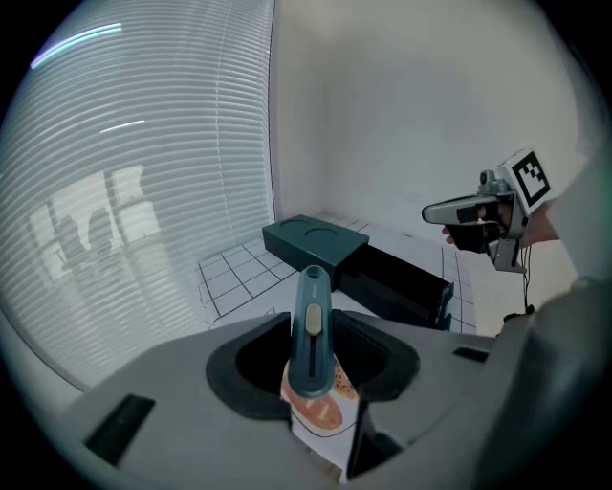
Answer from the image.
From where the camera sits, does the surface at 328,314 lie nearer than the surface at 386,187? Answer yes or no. yes
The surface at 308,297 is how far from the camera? 4.2 inches
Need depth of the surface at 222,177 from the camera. 13.2 inches
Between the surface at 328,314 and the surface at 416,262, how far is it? 14.4 inches
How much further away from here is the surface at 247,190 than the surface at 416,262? 2.7 inches
